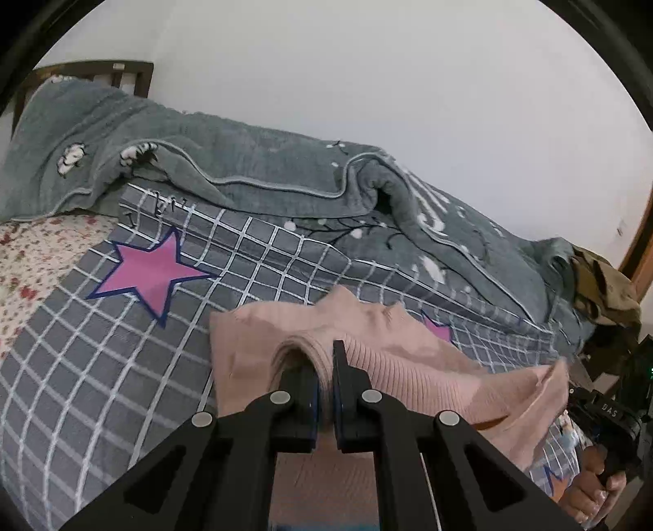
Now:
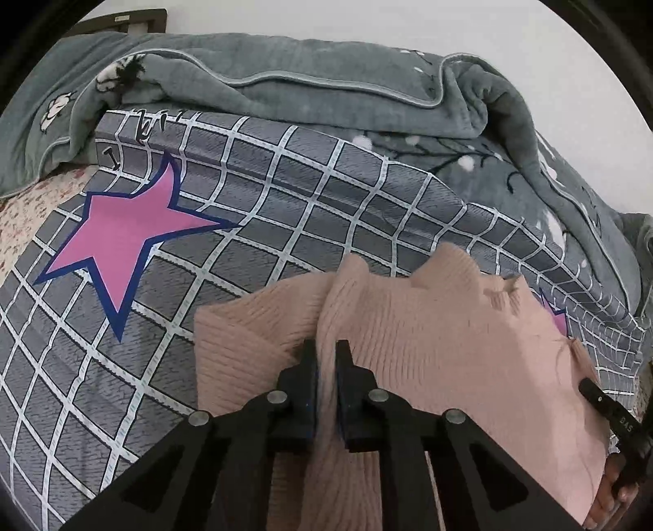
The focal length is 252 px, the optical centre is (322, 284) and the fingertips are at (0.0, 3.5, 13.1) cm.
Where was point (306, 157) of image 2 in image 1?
[256, 239]
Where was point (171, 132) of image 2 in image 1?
[178, 214]
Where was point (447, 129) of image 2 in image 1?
[344, 212]
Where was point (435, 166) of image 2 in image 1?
[335, 237]
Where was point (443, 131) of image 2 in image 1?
[342, 214]
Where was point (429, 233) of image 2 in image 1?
[329, 280]
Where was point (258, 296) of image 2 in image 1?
[234, 312]
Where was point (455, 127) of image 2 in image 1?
[350, 210]
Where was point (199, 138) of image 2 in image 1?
[196, 221]
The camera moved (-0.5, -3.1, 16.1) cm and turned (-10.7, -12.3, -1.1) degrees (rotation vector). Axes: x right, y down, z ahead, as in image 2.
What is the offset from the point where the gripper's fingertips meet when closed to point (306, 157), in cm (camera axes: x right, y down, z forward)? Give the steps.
In image 1: (256, 239)
Lens distortion: too large to triangulate
Depth ≈ 18.2 cm
Right of the camera ≈ -1.3 cm
Down from the camera ≈ -10.0 cm
From the fingertips = (right, down, depth) - fingertips = (-1.3, -10.0, 18.2) - (0.0, 3.5, 13.1) = (-1.3, -13.5, 5.1) cm
If I closed now, would that point be between the fingertips? no
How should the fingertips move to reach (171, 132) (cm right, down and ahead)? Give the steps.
In image 1: (178, 214)
Lens distortion: too large to triangulate
Depth ≈ 16.1 cm
Right of the camera ≈ -13.3 cm
Down from the camera ≈ -13.3 cm
From the fingertips = (right, down, depth) - fingertips = (-13.3, -13.3, 16.1) - (0.0, 3.5, 13.1) = (-13.3, -16.8, 3.0) cm
If I closed now, would that point be between the fingertips? no
